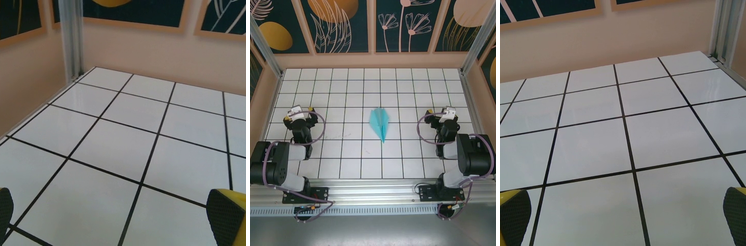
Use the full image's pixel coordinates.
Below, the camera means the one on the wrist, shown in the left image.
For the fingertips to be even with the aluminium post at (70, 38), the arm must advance 43.2 cm.
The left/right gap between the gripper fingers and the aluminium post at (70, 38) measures 8.6 cm to the left.
